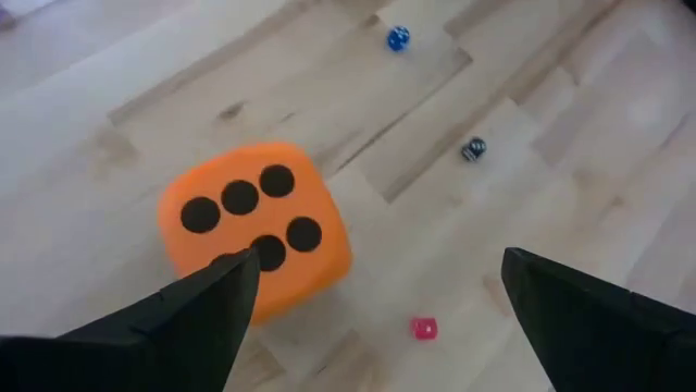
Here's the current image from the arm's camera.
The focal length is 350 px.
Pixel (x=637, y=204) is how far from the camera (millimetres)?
approximately 313 millimetres
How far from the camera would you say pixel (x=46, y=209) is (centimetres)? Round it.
approximately 22 centimetres
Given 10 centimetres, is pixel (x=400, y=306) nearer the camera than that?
no
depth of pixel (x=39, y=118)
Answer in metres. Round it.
approximately 0.23 metres
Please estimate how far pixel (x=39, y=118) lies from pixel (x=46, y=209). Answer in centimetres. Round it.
approximately 6 centimetres
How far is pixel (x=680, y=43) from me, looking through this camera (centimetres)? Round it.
approximately 38 centimetres
